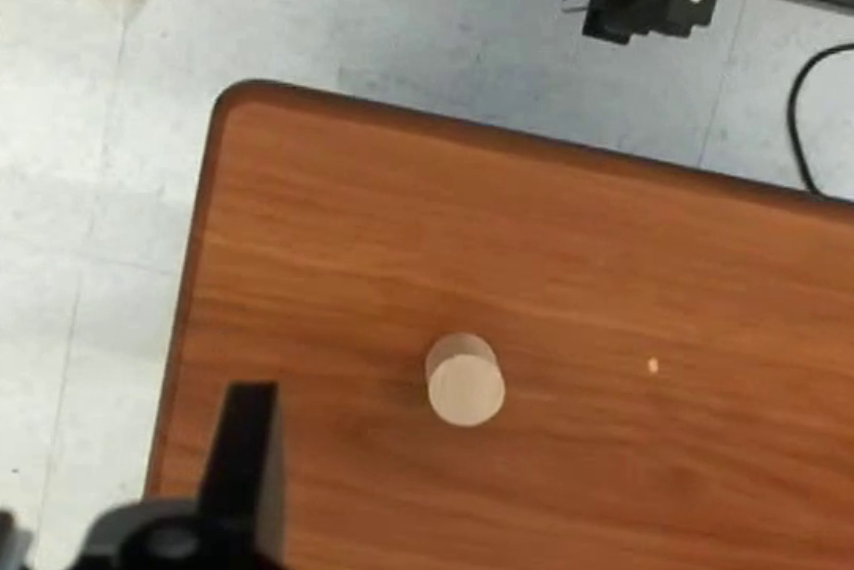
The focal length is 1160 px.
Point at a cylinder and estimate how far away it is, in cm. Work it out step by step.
Location: (468, 389)
Endpoints: (427, 385), (502, 375)
Size in the image = √((502 − 427)² + (385 − 375)²) = 76 px
True size ≈ 2.9 cm
Depth = focal length × true size / size in the image = 1160 × 2.9 / 76 = 44.3 cm
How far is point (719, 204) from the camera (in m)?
0.46
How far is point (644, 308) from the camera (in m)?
0.47
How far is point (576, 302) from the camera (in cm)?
47.0
